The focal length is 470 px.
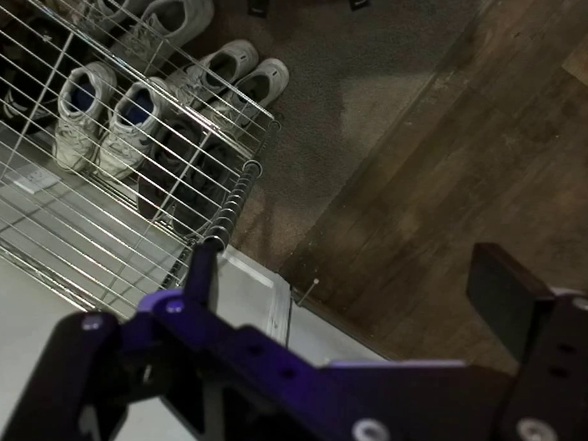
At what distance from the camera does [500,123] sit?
115.8 centimetres

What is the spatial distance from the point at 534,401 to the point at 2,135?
1152 mm

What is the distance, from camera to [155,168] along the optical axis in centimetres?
100.8

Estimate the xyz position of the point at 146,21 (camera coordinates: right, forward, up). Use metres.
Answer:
(-0.321, 0.997, 0.433)

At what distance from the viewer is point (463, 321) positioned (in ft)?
4.392

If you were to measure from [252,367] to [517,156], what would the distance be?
4.068 ft

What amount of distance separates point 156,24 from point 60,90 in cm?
25.0

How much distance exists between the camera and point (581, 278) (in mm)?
1279

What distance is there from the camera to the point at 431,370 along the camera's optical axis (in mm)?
99

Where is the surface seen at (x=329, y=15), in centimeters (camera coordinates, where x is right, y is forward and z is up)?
(8.2, 109.2, 47.5)

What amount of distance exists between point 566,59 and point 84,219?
3.696 ft

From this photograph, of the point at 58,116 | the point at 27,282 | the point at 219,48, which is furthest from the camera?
the point at 219,48

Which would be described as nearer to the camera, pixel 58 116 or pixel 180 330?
pixel 180 330

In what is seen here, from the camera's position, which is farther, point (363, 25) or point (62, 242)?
point (363, 25)

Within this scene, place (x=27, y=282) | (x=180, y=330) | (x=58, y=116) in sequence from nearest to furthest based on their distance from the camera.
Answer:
(x=180, y=330), (x=27, y=282), (x=58, y=116)

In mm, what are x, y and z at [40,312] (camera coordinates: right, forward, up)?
(-402, 711, -145)

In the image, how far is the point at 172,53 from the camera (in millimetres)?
1082

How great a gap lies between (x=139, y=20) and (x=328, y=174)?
0.573 m

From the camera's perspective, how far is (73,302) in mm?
760

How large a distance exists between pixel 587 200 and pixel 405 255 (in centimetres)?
45.2

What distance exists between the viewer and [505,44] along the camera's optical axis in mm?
1101

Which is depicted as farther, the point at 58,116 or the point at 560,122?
the point at 560,122

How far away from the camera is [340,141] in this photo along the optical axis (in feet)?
3.900
